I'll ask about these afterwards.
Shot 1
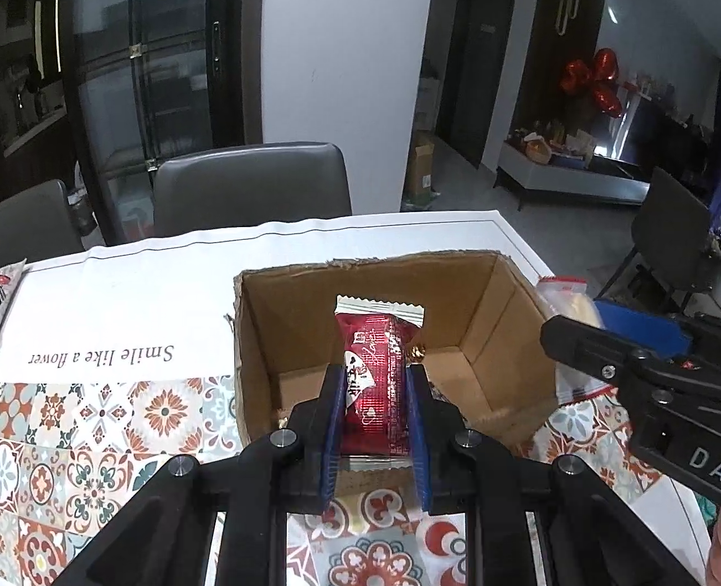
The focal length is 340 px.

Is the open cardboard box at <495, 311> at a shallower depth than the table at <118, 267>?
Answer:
yes
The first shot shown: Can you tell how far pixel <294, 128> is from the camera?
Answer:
116.1 centimeters
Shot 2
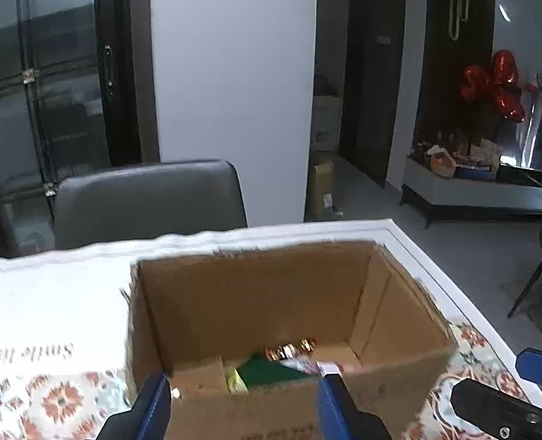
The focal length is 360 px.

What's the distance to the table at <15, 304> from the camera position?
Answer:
44.7 centimeters
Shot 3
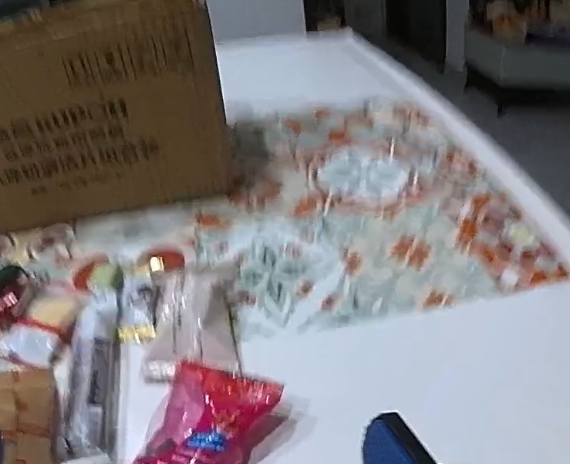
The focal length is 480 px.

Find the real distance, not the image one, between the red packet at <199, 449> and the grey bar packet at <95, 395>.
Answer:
6.5 centimeters
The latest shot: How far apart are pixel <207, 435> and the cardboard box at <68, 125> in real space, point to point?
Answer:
22.5 centimeters
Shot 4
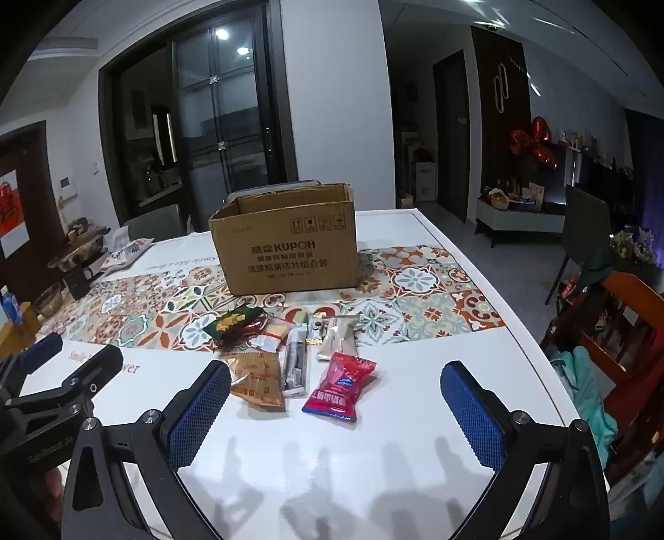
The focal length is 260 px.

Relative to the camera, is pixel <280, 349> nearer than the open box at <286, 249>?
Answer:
yes
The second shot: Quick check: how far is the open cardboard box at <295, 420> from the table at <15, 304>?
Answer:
48.1 centimeters
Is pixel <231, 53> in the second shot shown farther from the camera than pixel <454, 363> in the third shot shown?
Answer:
yes
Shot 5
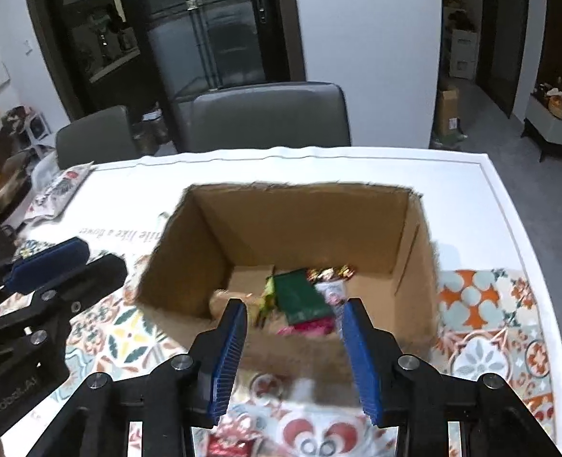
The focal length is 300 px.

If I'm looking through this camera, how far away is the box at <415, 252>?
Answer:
24.9 centimeters
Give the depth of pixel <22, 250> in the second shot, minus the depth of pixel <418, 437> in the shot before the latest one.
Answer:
120.2 centimeters
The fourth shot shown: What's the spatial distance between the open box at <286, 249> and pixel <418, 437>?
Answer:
31.7 centimeters
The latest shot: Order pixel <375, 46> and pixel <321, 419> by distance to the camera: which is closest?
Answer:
pixel <321, 419>
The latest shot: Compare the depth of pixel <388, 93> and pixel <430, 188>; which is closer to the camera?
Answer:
pixel <430, 188>
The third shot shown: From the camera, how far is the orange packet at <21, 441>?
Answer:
16.8 centimeters
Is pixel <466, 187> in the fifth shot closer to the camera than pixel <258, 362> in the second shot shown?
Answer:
no
